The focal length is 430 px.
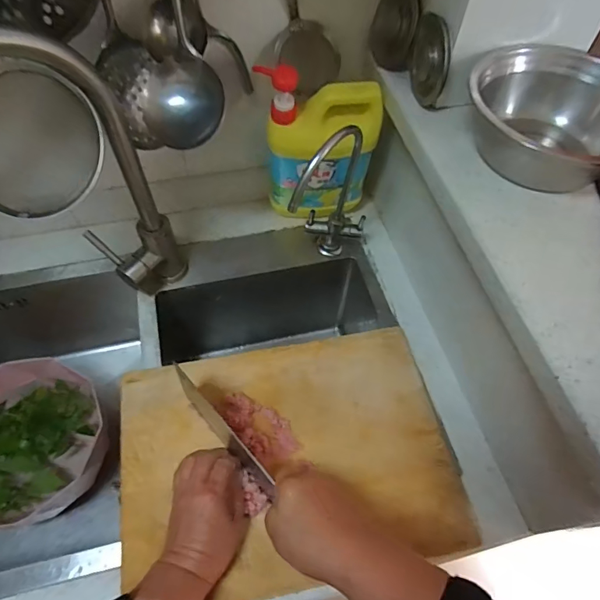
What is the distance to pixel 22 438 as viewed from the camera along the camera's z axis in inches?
25.40

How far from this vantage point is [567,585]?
1387 millimetres

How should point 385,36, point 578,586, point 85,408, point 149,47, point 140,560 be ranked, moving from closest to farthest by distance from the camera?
1. point 140,560
2. point 149,47
3. point 385,36
4. point 85,408
5. point 578,586

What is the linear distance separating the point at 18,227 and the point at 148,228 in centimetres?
25.5

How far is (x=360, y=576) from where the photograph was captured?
29.5 cm

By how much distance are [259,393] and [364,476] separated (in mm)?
159

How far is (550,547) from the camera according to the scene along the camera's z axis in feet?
4.68

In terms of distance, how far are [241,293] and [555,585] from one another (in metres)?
1.53

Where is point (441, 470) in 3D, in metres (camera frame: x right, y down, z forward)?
(0.161, 0.195, 0.480)

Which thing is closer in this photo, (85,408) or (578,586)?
(85,408)

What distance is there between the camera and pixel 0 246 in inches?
26.25

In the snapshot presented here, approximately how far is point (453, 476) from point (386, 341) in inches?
7.31

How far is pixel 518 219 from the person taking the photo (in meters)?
0.41

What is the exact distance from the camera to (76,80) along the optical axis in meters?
0.41

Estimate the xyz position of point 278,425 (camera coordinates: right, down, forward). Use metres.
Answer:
(-0.025, 0.149, 0.500)

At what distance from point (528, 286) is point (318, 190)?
0.35 meters

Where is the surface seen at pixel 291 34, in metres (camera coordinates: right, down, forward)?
(-0.011, -0.319, 0.549)

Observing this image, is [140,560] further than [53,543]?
No

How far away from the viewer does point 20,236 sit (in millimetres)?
674

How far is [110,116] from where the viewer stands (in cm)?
44.7

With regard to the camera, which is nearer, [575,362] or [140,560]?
[575,362]

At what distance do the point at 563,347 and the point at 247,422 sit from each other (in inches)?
12.97

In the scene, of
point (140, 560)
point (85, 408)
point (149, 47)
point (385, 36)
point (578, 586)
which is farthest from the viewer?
point (578, 586)
